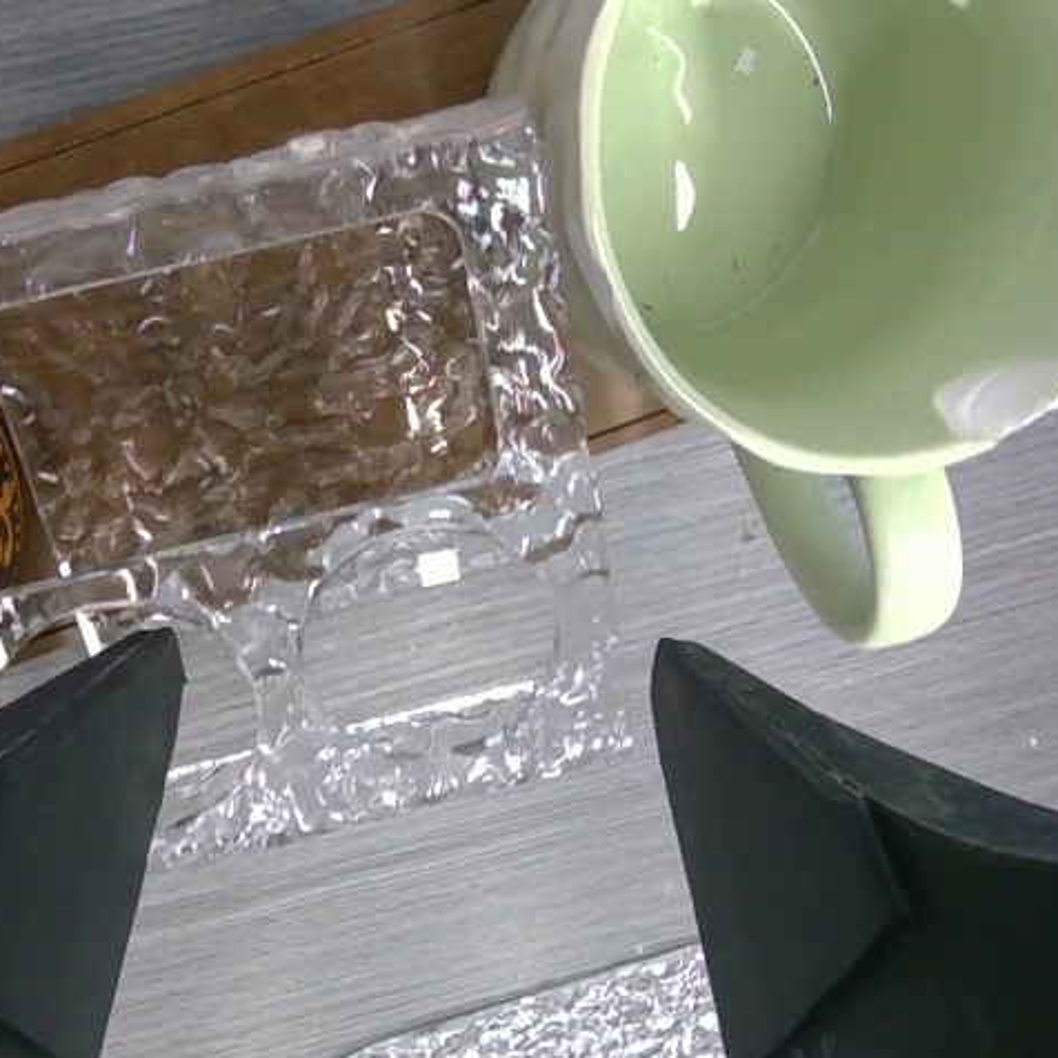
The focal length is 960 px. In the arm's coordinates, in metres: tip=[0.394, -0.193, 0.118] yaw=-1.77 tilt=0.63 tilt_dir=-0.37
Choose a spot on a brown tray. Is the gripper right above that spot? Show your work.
Brown tray: pixel (398, 65)
Going straight down, the gripper lands at: (365, 511)
Gap right in the picture: about 0.006 m
Gap up in the picture: about 0.098 m
Picture right, in the arm's axes = (cos(yaw), sin(yaw)) = (cos(-1.77), sin(-1.77)) = (-0.198, -0.980)
Picture up, in the arm's axes = (-sin(yaw), cos(yaw)) = (0.980, -0.198)
Move = gap right * picture right + gap up * picture up = 0.006 * (-0.198, -0.980) + 0.098 * (0.980, -0.198) = (0.095, -0.025) m
New position = tip + move = (0.394, -0.193) + (0.095, -0.025) = (0.489, -0.218) m
Length of the move = sqrt(0.095^2 + (-0.025)^2) = 0.098 m
Lined up (within 0.02 m)? 0.098 >= 0.02, so no
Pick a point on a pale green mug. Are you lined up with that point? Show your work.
Pale green mug: pixel (883, 187)
Going straight down, the gripper lands at: (365, 511)
Gap right in the picture: about 0.095 m
Gap up in the picture: about 0.074 m
Picture right, in the arm's axes = (cos(yaw), sin(yaw)) = (cos(-1.77), sin(-1.77)) = (-0.198, -0.980)
Picture up, in the arm's axes = (-sin(yaw), cos(yaw)) = (0.980, -0.198)
Move = gap right * picture right + gap up * picture up = 0.095 * (-0.198, -0.980) + 0.074 * (0.980, -0.198) = (0.054, -0.108) m
New position = tip + move = (0.394, -0.193) + (0.054, -0.108) = (0.448, -0.301) m
Length of the move = sqrt(0.054^2 + (-0.108)^2) = 0.121 m
Lined up (within 0.02 m)? 0.121 >= 0.02, so no
